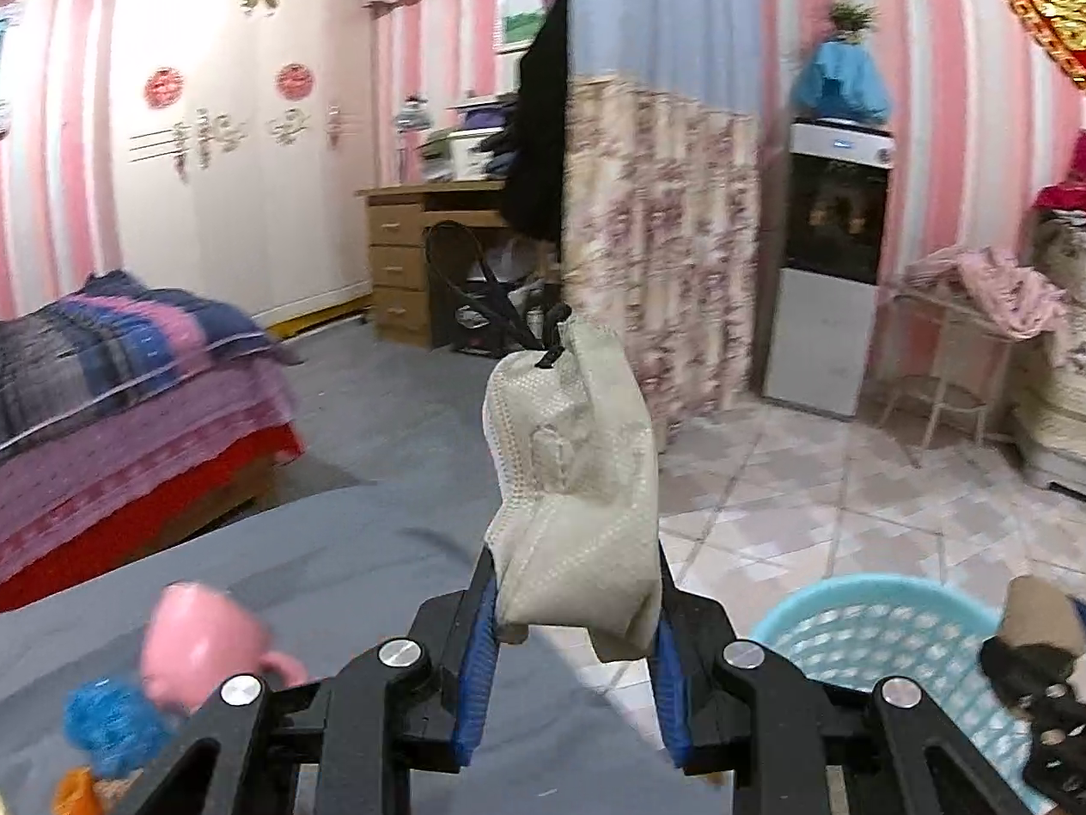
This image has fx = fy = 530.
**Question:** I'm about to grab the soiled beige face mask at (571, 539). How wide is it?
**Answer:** approx. 1.3 inches

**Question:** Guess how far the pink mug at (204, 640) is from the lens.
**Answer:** approx. 9.0 inches

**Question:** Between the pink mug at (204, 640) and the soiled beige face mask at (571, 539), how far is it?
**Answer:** approx. 10.4 inches

